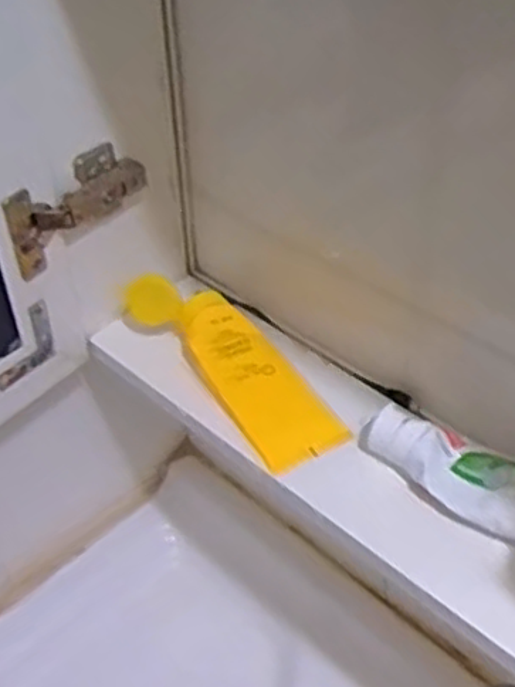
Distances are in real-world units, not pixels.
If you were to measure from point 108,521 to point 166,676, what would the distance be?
164 millimetres

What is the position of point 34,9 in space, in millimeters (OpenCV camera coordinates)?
(-141, -211, 557)

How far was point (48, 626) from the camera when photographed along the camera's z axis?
0.830 metres

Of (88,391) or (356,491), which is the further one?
(88,391)

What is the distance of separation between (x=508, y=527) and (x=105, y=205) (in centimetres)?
33.8

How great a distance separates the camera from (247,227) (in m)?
0.723

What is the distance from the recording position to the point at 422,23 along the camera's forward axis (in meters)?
0.659

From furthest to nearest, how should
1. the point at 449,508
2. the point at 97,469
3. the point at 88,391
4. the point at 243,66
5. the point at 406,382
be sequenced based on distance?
1. the point at 97,469
2. the point at 88,391
3. the point at 243,66
4. the point at 406,382
5. the point at 449,508

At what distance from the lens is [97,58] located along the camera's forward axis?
0.612 meters

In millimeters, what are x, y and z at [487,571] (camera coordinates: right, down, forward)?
(134, 133, 509)

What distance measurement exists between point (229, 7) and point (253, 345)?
0.788 ft

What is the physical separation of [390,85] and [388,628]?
470 millimetres

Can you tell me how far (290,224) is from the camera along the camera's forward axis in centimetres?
71.5

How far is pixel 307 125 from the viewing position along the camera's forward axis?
699mm

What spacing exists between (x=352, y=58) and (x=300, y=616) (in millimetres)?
513

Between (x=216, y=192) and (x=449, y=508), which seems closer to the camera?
(x=449, y=508)

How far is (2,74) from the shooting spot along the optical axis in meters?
0.583

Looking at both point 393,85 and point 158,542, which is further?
point 158,542

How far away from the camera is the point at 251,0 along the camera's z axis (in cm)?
63.3

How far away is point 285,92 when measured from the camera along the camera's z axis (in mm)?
684

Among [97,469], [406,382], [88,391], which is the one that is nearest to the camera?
[406,382]

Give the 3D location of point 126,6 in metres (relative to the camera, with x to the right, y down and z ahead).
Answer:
(-0.088, -0.225, 0.593)

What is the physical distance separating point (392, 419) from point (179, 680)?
0.414m
